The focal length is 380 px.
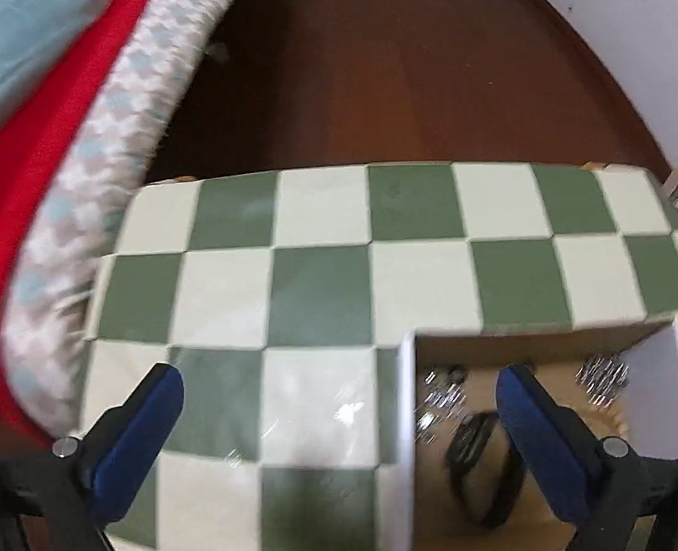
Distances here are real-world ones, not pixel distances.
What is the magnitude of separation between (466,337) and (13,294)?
38.5 centimetres

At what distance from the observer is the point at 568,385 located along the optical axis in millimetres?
226

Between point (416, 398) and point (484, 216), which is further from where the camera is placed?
point (484, 216)

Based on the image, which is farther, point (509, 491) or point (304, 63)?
point (304, 63)

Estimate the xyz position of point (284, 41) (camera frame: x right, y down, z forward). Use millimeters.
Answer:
(-203, -869, 1211)

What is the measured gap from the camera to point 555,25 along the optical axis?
1180mm

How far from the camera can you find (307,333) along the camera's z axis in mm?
264

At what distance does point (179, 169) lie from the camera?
95.7cm

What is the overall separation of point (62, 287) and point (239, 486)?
0.831 feet

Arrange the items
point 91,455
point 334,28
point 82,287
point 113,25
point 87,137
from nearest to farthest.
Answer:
point 91,455 → point 82,287 → point 87,137 → point 113,25 → point 334,28

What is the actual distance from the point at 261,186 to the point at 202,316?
0.126 m

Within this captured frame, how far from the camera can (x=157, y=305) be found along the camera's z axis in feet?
0.926

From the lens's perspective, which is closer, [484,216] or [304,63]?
[484,216]

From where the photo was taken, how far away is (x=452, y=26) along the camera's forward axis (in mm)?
1200

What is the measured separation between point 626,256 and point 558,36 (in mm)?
1512

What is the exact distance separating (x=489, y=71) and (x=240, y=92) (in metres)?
0.825

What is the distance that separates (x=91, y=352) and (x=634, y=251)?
48.2cm

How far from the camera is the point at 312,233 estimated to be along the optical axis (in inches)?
11.76

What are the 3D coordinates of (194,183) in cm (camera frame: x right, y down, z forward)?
(-13.7, -8.6, 33.4)

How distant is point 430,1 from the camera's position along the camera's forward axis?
131.1 centimetres

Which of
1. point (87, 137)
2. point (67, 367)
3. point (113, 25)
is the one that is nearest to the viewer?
point (67, 367)

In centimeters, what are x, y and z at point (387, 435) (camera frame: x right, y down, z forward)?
(3.1, 10.4, 23.0)

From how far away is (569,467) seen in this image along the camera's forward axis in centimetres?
6.7
